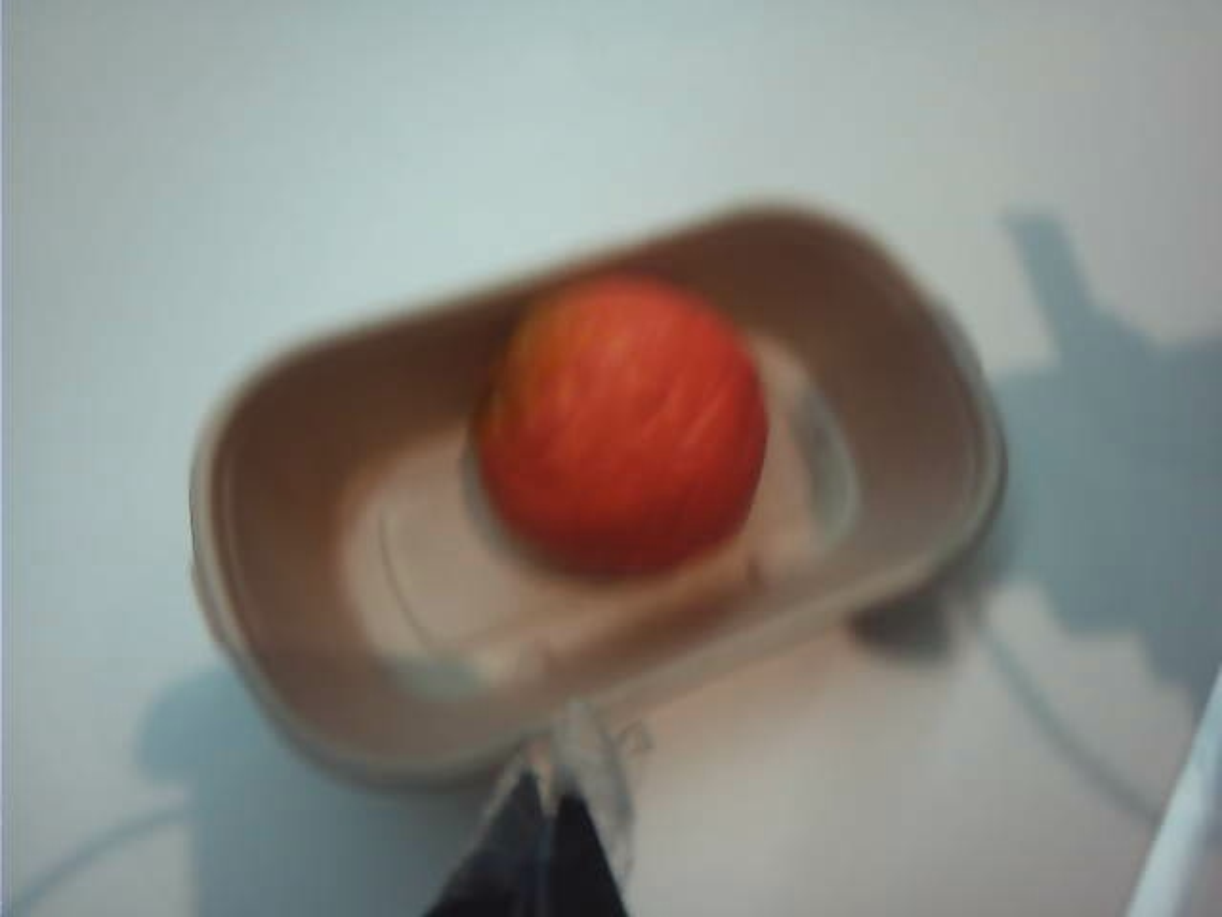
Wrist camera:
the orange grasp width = 7 centimetres
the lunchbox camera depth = 20 centimetres
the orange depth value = 18 centimetres
